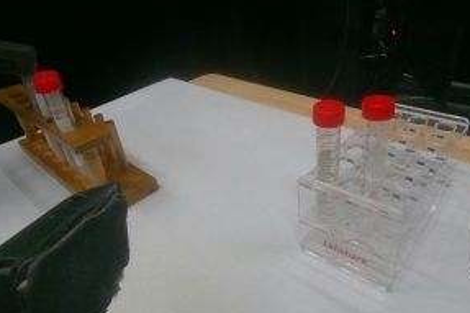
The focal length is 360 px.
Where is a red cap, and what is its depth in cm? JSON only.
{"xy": [329, 108], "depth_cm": 22.9}
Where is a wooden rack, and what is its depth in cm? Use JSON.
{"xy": [94, 141], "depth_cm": 31.6}
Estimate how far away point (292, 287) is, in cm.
27.1
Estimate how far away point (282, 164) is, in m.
0.410
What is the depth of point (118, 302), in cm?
27.3
